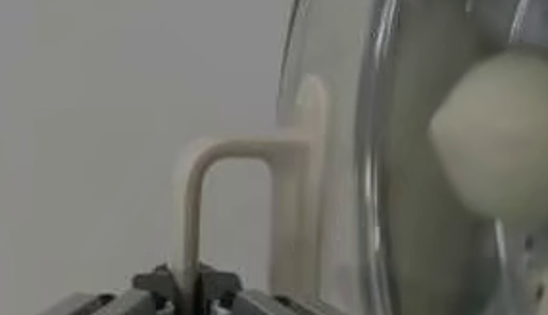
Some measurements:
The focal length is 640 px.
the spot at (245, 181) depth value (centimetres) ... 54.4
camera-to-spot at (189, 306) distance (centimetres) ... 22.5
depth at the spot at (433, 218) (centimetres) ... 33.7
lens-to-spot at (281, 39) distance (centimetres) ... 53.6
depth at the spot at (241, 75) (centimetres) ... 53.3
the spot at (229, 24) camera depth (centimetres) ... 52.7
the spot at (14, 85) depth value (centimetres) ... 49.7
